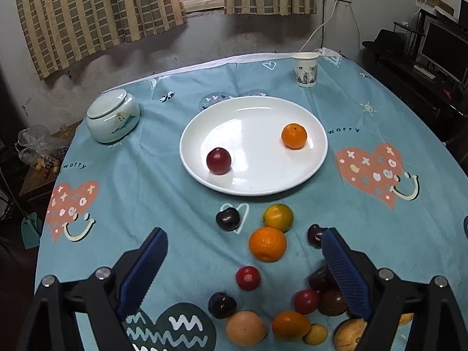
Prompt: First claim: the paper cup is nearer the camera than the orange located at column 266, row 243. Second claim: the orange located at column 266, row 243 is nearer the camera than the paper cup. Which is false, the first claim or the second claim?
Response: the first claim

Prompt: Making a collage where they overlap and the real depth order is kept, which of the paper cup or the small round brown fruit located at column 348, row 335 goes in front?
Response: the small round brown fruit

Prompt: To push the orange located at column 266, row 243 toward the small round brown fruit located at column 348, row 335, which side of the orange located at column 266, row 243 does my hand go on, right or left, from the camera's view?
Response: left

Prompt: Which way do you tap the small round brown fruit located at column 348, row 335, left or right in this view, to open the gap between it and the orange located at column 266, row 243?
Response: right

